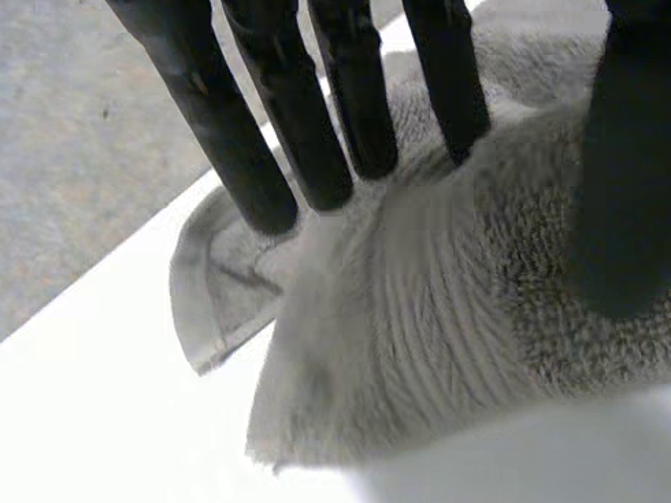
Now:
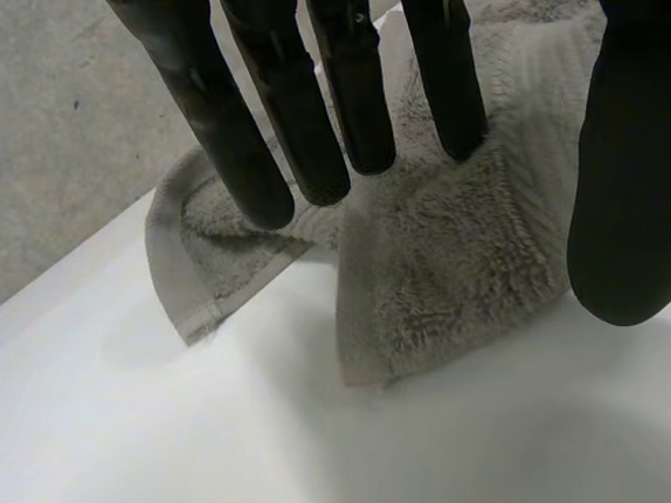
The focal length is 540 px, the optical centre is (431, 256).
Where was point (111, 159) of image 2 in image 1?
[140, 166]
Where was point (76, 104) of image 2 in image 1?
[105, 114]
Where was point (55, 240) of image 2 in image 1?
[90, 246]
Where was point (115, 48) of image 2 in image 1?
[141, 57]
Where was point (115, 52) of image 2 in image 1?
[141, 61]
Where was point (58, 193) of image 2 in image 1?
[91, 201]
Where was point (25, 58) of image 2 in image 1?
[56, 70]
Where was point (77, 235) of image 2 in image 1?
[110, 240]
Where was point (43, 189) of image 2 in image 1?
[77, 197]
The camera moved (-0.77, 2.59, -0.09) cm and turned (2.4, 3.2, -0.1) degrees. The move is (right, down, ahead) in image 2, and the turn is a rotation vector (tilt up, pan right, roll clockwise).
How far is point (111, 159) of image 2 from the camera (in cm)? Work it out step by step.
Same point in image 1: (140, 166)
Lens distortion: small
With the camera's turn undone = (140, 166) rotated by (-2.4, -3.2, 0.1) degrees = (102, 186)
Parallax in y = 186 − 159 = 27 px
Pixels from centre = 186 − 256 = -70 px
Depth = (focal length × move down − pixels from centre × move ahead) ÷ parallax = (540 × 2.59 − (-70) × (-0.09)) ÷ 27 = (1398.6 − 6.3) ÷ 27 = 1392.3 ÷ 27 = 51.6 cm
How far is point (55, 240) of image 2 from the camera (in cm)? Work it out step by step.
Same point in image 1: (90, 246)
Lens distortion: small
With the camera's turn undone = (90, 246) rotated by (-2.4, -3.2, 0.1) degrees = (46, 268)
Parallax in y = 268 − 240 = 28 px
Pixels from centre = 268 − 256 = 12 px
Depth = (focal length × move down − pixels from centre × move ahead) ÷ parallax = (540 × 2.59 − 12 × (-0.09)) ÷ 28 = (1398.6 − (-1.08)) ÷ 28 = 1399.68 ÷ 28 = 50.0 cm
